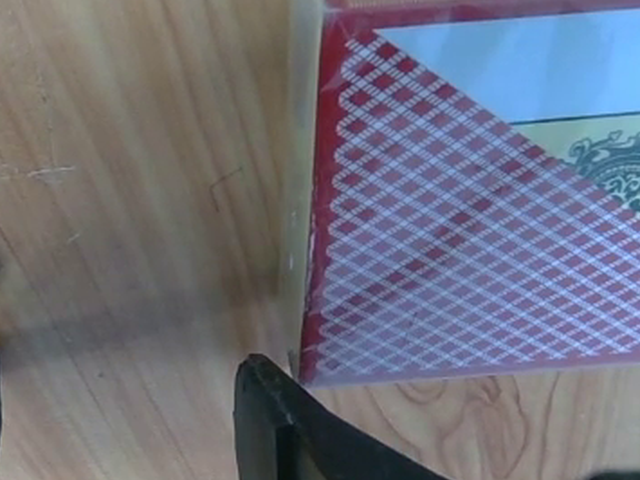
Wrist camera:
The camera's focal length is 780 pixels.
- how far away is the surface at x=565, y=204 from the camera in this shot
Answer in a sentence.
- The z-distance from the camera to the surface at x=565, y=204 is 11.6 centimeters.
- How far away from the viewer does the surface at x=637, y=118 sit? Answer in a sentence.
- The distance between the lens and the surface at x=637, y=118 is 11.0 centimeters.
- Answer this for the image: the surface at x=536, y=123 closer to the camera than the surface at x=267, y=336?
- yes
- Relative to the camera, is the surface at x=40, y=313 farther off than the surface at x=71, y=125?
- yes
- What depth would a depth sensor at the camera report for the surface at x=154, y=56? Answer in a sentence.
- The distance from the camera to the surface at x=154, y=56 is 11.1 centimeters.
- Give the 3D distance separating the surface at x=154, y=56 and the surface at x=71, y=125. Answer in a sentence.
- The Euclidean distance from the surface at x=154, y=56 to the surface at x=71, y=125 measures 1.7 centimeters.
